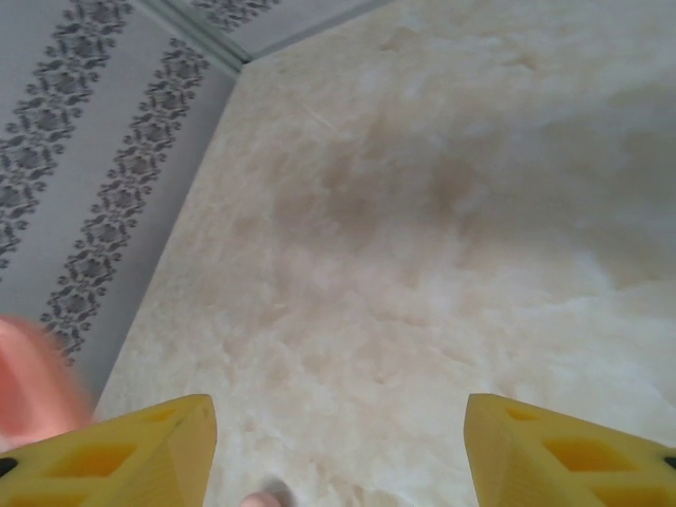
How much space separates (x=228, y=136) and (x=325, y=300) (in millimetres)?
386

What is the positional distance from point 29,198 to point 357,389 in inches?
22.42

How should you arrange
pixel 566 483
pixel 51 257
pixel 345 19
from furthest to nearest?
pixel 51 257 > pixel 345 19 > pixel 566 483

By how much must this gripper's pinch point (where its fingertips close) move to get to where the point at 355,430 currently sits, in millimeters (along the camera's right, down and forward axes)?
(11, 80, 184)

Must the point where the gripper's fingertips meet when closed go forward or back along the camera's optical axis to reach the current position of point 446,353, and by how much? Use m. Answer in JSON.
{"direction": "forward", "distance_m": 0.158}

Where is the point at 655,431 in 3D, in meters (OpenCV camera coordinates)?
(0.133, 0.073, 0.172)

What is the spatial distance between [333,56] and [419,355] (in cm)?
37.2

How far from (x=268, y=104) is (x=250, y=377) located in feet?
1.208

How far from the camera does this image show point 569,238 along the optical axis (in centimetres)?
22.4

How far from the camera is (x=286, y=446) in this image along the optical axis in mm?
316

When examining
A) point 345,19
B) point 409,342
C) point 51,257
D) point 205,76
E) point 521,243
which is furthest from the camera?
point 205,76

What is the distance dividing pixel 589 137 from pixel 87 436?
0.268 metres

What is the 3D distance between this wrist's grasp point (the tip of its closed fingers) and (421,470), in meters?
0.173

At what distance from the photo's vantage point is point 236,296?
0.445 m

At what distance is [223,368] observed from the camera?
1.361ft

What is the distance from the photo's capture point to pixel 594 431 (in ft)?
0.234

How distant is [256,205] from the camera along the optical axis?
19.15 inches

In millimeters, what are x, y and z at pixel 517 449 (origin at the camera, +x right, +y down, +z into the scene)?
(30, 32, 68)

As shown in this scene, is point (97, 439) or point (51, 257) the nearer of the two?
point (97, 439)

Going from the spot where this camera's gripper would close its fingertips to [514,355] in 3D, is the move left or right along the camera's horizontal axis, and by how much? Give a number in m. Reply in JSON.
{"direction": "right", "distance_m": 0.094}

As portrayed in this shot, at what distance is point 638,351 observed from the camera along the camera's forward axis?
0.186 metres

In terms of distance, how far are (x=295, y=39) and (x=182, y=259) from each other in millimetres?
353

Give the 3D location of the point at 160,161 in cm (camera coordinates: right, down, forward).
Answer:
(-29.8, -16.2, 69.1)

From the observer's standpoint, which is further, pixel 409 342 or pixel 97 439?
pixel 409 342

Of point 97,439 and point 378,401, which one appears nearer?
point 97,439

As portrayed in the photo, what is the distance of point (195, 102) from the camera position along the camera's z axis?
713mm

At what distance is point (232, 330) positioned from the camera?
427 millimetres
